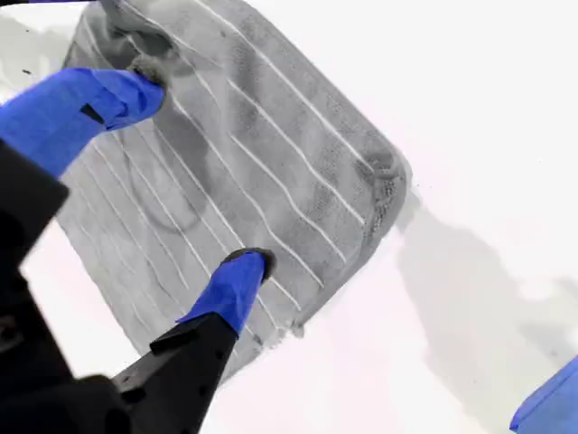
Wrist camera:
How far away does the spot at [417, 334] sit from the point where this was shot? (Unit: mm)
approx. 205 millimetres
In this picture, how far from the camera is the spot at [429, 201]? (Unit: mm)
approx. 191 millimetres
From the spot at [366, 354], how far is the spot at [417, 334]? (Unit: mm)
approx. 32 millimetres
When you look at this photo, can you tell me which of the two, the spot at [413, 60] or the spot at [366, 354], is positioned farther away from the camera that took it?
the spot at [366, 354]
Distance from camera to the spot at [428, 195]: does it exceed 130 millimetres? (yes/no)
yes
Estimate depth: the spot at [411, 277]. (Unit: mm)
approx. 201 millimetres
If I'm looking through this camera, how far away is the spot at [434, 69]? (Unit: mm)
approx. 178 millimetres
